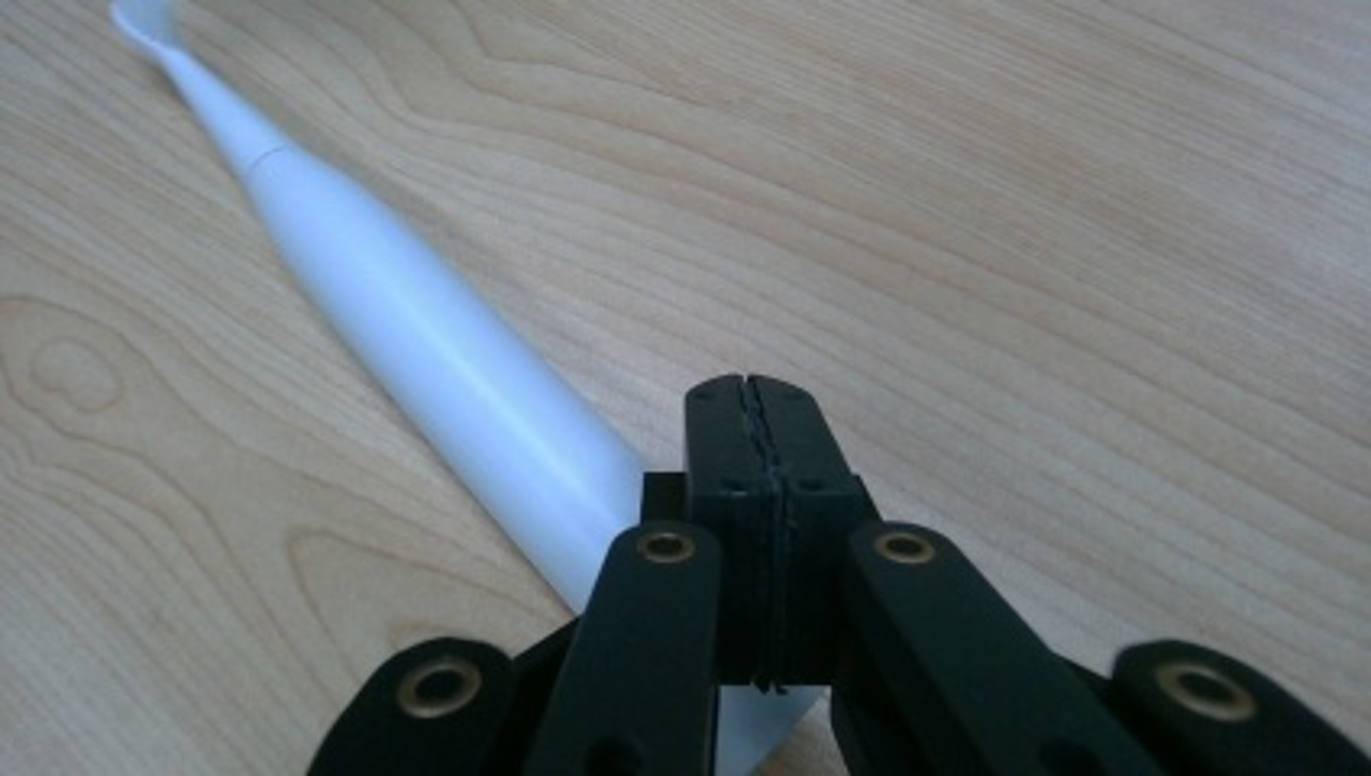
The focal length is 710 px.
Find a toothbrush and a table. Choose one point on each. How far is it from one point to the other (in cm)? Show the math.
Toothbrush: at (438, 366), depth ~ 13.2 cm
Table: at (1049, 244), depth ~ 15.1 cm
Gap in the image plane ~ 12.8 cm
Depth gap = 15.1 - 13.2 = 1.9 cm
Distance = sqrt(gap in the image plane**2 + depth gap**2) = sqrt(12.8**2 + 1.9**2) = 12.9 cm
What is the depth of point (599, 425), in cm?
12.4
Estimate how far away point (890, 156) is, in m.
0.162
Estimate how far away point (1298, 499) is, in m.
0.126
